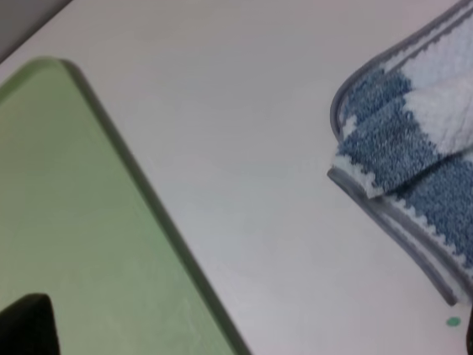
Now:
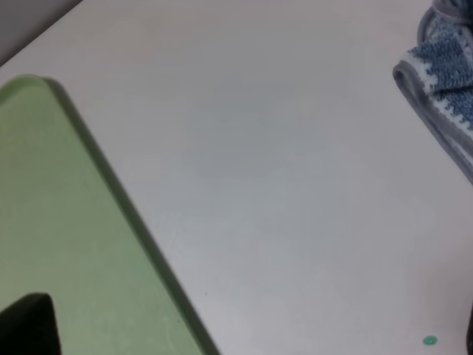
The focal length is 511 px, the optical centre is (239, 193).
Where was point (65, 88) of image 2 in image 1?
[81, 69]
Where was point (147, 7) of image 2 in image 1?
out of view
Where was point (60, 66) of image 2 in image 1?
[75, 47]
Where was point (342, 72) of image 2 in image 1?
[363, 48]
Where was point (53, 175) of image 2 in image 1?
[71, 157]
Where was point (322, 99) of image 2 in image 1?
[342, 76]
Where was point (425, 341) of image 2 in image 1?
[448, 321]
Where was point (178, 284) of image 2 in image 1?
[197, 265]
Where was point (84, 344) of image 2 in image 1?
[105, 324]
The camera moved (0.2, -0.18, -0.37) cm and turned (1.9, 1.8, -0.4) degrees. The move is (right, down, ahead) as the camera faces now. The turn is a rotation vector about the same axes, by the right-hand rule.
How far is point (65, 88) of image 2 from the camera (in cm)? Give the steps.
In image 1: (81, 69)
Lens distortion: small
Without the rotation = (81, 69) rotated by (-1.9, -1.8, 0.4) degrees = (65, 84)
Shift in y = 84 − 88 = -4 px, too small to triangulate
Depth by eye ≈ 50.1 cm
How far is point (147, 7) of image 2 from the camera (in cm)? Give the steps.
In image 1: out of view, so can't triangulate
Depth by eye ≈ 48.9 cm
